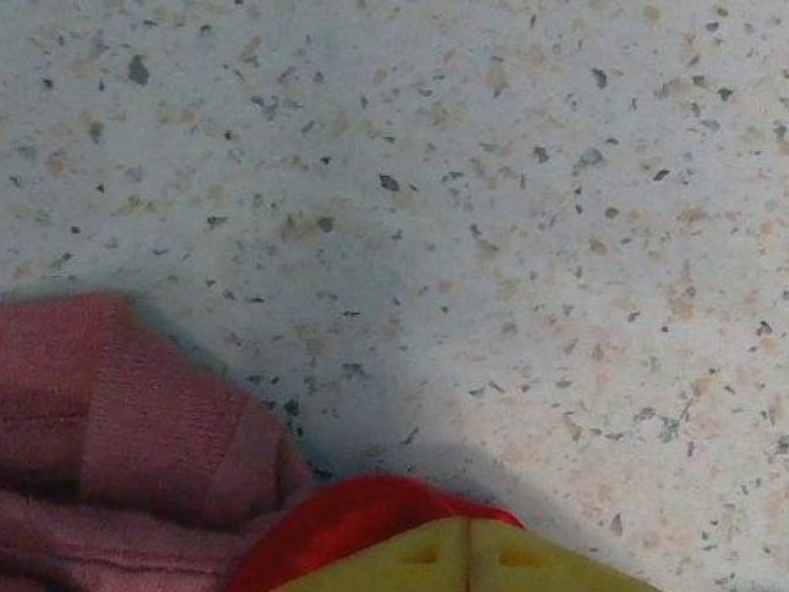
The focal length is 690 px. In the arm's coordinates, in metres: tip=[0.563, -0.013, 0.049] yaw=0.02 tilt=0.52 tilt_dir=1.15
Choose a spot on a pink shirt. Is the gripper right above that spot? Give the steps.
Pink shirt: pixel (57, 487)
Going straight down, the gripper lands at: (427, 496)
Error right in the picture ≈ -0.060 m
Error up in the picture ≈ 0.005 m
Picture right, in the arm's axes = (cos(yaw), sin(yaw)) = (cos(0.02), sin(0.02)) = (1.000, 0.020)
Picture up, in the arm's axes = (-sin(yaw), cos(yaw)) = (-0.020, 1.000)
Move = error right × picture right + error up × picture up = -0.060 × (1.000, 0.020) + 0.005 × (-0.020, 1.000) = (-0.060, 0.004) m
Goal = tip + move = (0.563, -0.013) + (-0.060, 0.004) = (0.503, -0.009) m
Length of the move = √((-0.060)² + 0.004²) = 0.060 m
Lined up (within 0.02 m)? 0.060 ≥ 0.02, so no
